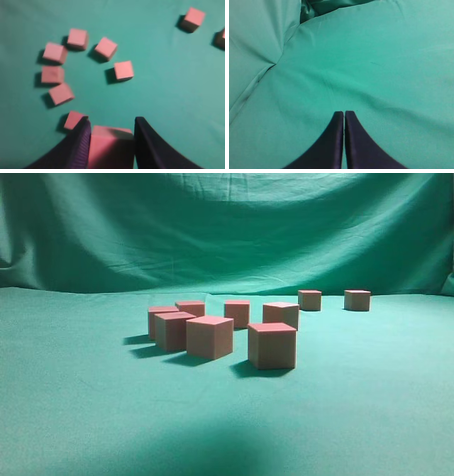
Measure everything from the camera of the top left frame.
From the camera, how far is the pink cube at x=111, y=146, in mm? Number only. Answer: 108
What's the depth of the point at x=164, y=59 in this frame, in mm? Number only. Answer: 351
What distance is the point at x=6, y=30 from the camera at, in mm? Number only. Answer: 360
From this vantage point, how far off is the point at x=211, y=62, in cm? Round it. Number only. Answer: 35
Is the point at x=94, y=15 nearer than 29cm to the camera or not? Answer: no
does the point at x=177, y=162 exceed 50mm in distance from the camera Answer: yes
